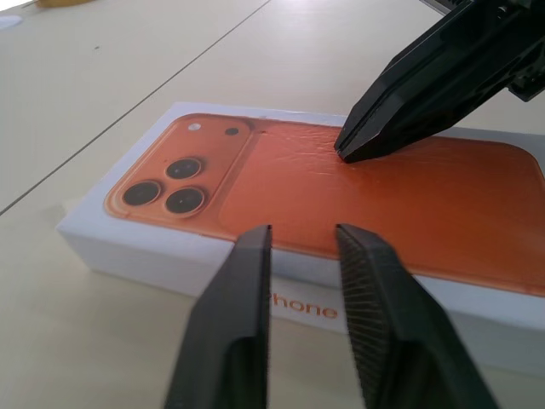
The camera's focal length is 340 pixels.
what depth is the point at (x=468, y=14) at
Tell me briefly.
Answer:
The point at (x=468, y=14) sits 0.111 m from the camera.
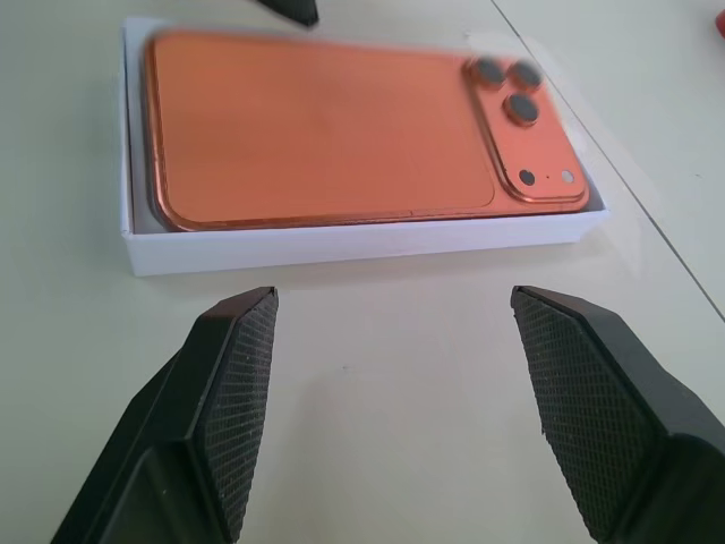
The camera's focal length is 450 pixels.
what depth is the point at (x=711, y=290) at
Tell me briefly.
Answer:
The point at (x=711, y=290) sits 0.227 m from the camera.
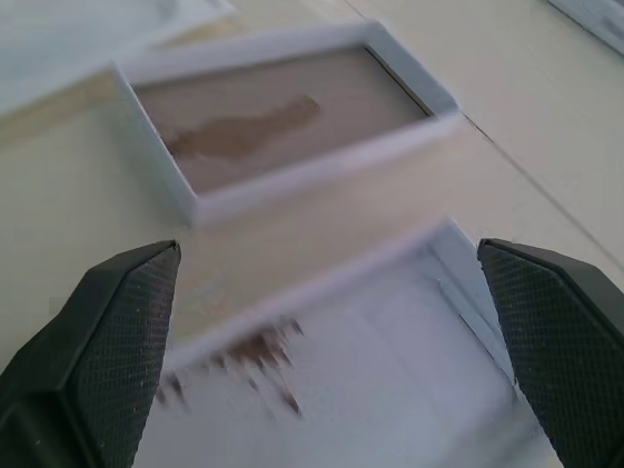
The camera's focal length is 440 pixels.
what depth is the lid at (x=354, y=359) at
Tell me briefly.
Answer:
The lid at (x=354, y=359) sits 0.198 m from the camera.
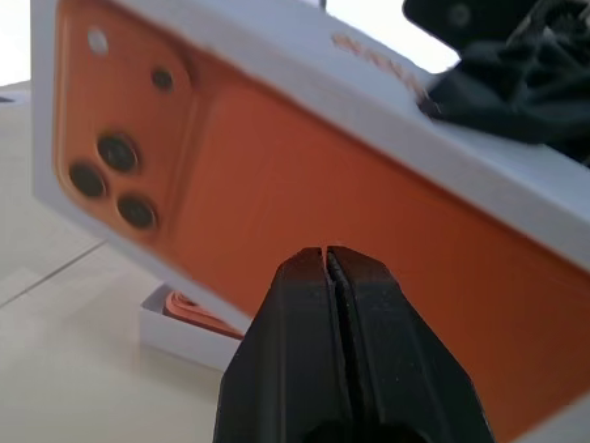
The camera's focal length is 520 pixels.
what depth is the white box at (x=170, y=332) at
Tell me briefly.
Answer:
The white box at (x=170, y=332) sits 0.250 m from the camera.
